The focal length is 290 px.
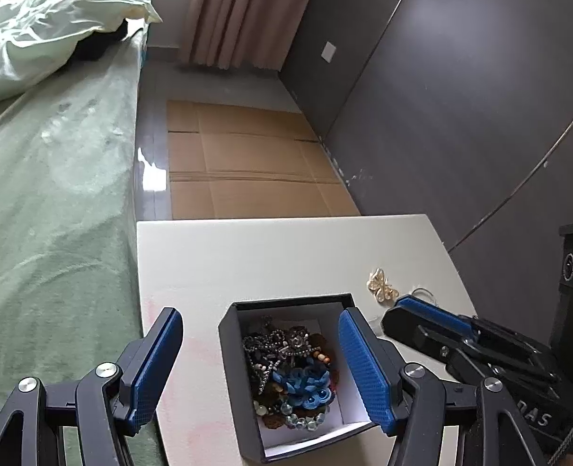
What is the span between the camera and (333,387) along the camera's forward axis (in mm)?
218

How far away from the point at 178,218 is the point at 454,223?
0.78 metres

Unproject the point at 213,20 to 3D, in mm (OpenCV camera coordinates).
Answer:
(-318, -1007, 1078)

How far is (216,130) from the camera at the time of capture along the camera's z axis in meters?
1.07

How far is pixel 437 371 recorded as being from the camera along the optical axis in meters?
0.28

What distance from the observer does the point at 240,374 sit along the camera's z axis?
170mm

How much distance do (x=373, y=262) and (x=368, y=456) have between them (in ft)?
0.72

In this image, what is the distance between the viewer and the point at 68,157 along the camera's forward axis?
10.49 inches

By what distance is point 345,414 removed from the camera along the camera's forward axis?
0.21m

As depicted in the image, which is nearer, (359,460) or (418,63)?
(359,460)

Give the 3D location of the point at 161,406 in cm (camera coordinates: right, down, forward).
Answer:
(-8.9, 12.9, 17.3)

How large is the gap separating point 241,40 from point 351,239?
1.34 m

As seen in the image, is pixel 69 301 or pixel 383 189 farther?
pixel 383 189

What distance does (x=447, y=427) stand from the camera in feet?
0.79

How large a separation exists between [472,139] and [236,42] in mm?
1184

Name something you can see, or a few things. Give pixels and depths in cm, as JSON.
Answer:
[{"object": "dark grey wardrobe wall", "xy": [470, 72], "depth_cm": 59.6}, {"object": "black jewelry box", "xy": [242, 423], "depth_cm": 16.6}]

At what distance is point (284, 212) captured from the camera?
3.075ft

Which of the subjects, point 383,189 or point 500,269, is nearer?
point 500,269
